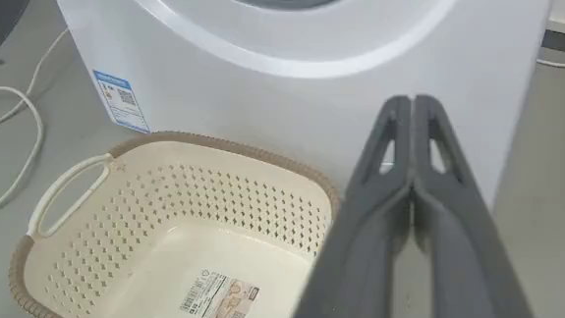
cream perforated basket position in the image: (x=70, y=242)
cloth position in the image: not in this picture
spatial distance the point at (x=51, y=52) to the point at (x=199, y=36): 60.1 cm
farthest of the white washing machine seen at (x=383, y=28) and the point at (x=203, y=87): the point at (x=203, y=87)
